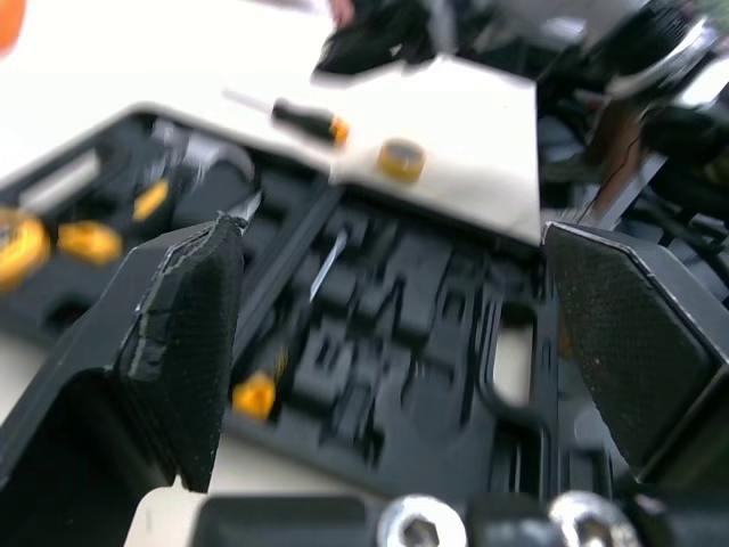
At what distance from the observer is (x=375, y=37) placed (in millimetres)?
310

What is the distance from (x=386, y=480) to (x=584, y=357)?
0.16 m

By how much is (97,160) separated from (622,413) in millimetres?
384

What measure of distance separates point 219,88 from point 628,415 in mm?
534

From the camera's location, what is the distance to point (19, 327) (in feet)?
0.76

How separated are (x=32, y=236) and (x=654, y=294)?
1.034 ft

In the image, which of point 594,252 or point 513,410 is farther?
point 513,410

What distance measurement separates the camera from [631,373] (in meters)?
0.07

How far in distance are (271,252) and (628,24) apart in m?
0.29

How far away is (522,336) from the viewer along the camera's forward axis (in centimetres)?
31.5

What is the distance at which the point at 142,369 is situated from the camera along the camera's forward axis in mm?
55

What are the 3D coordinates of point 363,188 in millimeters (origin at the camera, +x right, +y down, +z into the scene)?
(-1, -66, 349)

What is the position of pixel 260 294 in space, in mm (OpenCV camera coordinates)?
(-62, 13, 266)

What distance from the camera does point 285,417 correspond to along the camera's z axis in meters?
0.23

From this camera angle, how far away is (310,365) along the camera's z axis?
25.1 centimetres

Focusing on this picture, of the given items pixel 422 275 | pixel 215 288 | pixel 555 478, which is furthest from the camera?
pixel 422 275

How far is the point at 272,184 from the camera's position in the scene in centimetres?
33.9

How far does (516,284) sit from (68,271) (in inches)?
11.54

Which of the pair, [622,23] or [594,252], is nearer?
[594,252]

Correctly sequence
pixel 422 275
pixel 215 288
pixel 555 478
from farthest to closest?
1. pixel 422 275
2. pixel 555 478
3. pixel 215 288

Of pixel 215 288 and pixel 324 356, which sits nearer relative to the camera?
pixel 215 288

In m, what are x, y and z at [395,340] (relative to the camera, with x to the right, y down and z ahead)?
(0.019, 0.042, 0.279)

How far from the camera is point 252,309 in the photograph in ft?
0.84
